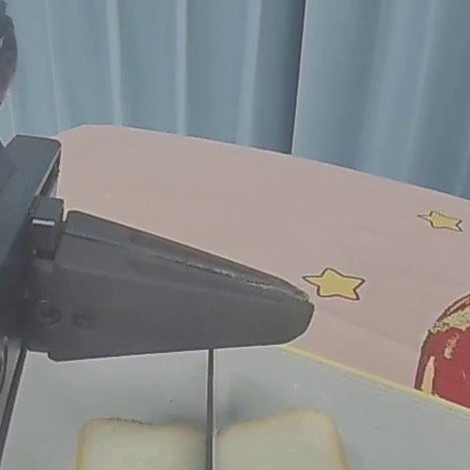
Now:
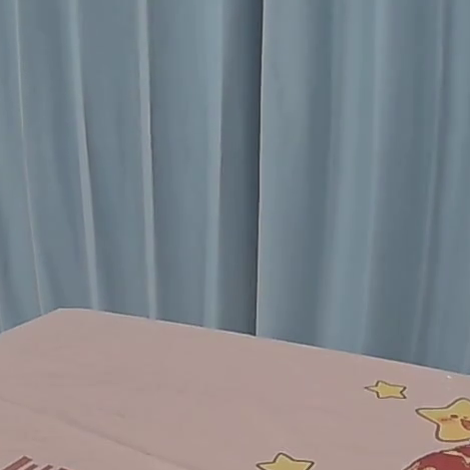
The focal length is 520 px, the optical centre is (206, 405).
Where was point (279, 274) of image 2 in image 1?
[320, 107]
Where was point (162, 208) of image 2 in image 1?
[196, 31]
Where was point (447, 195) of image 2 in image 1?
out of view
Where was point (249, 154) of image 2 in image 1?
out of view
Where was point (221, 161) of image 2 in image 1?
out of view
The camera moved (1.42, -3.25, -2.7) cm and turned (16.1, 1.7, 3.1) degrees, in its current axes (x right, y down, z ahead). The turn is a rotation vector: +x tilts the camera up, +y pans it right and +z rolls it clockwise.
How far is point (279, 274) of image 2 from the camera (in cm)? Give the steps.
Match in image 1: (320, 107)
Lens distortion: too large to triangulate
Depth by eye ≈ 100.6 cm
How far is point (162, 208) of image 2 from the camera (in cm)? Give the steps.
Match in image 1: (196, 31)
Lens distortion: too large to triangulate
Depth by eye ≈ 109.6 cm
